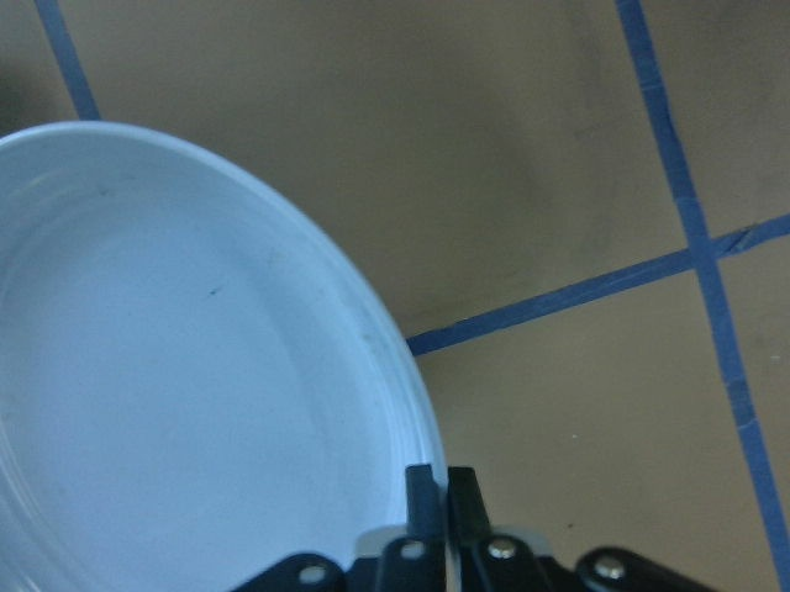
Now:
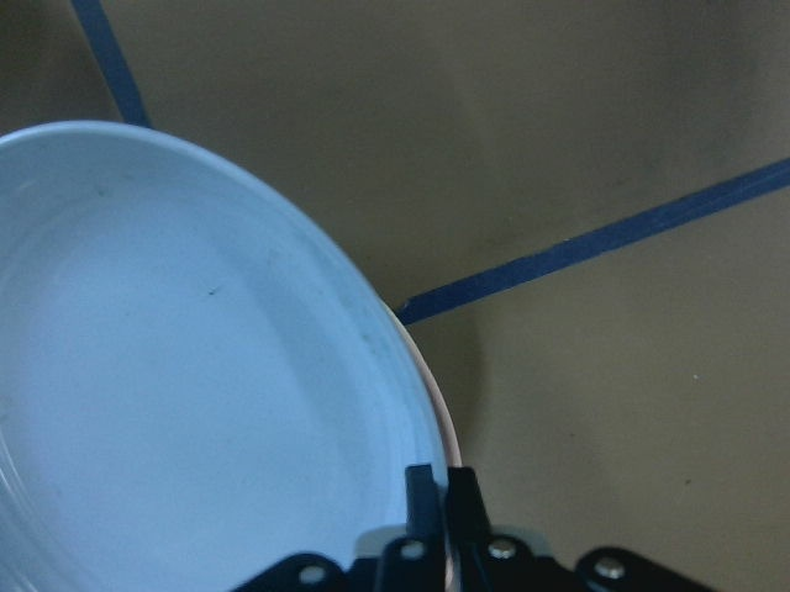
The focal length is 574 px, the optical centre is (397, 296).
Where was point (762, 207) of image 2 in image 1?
[625, 300]
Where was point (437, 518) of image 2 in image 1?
on the gripper
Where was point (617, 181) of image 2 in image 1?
[507, 274]
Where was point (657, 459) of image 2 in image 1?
[541, 505]
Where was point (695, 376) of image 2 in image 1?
[573, 436]
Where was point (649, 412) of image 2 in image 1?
[535, 464]
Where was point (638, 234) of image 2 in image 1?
[524, 317]
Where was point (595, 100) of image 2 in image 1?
[489, 209]
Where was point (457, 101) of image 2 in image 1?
[379, 205]
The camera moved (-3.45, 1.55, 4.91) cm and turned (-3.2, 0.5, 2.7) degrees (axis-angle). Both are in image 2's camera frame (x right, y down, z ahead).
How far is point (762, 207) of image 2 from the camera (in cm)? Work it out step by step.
Same point in image 1: (625, 300)
Lens distortion: small
With the camera's turn undone = (625, 300) rotated by (3.2, -0.5, -2.7) degrees = (619, 257)
Disparity in x = 619 − 762 = -143 px
Pixels from centre = 619 − 397 = 222 px
Depth = (focal length × move right − pixels from centre × move ahead) ÷ disparity = (574 × (-3.45) − 222 × 4.91) ÷ (-143) = (-1980.3 − 1090.02) ÷ (-143) = -3070.32 ÷ (-143) = 21.5 cm
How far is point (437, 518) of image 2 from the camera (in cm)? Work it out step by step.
Same point in image 1: it moves with the camera, so can't triangulate
Estimated depth ≈ 12.8 cm
